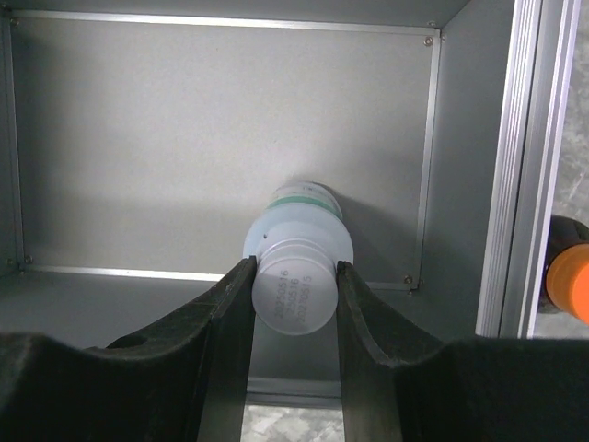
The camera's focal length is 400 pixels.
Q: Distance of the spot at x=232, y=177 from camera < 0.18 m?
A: no
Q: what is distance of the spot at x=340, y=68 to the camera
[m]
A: 0.223
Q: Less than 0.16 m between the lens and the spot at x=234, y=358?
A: yes
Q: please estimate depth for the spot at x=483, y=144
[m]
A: 0.148
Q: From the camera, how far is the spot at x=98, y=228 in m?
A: 0.241
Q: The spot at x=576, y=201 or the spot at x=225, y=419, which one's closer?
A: spot at x=225, y=419
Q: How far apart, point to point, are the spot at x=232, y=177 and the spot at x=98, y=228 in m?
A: 0.086
